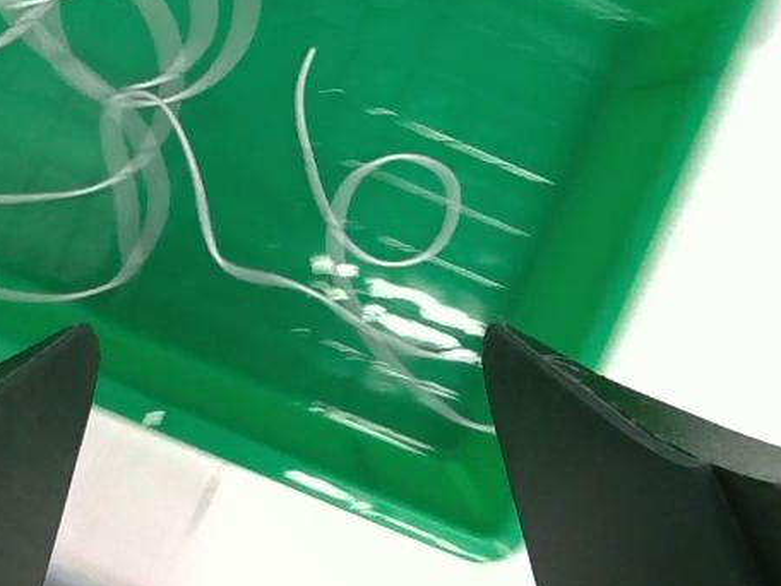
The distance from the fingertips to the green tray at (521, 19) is twenty-one centimetres.
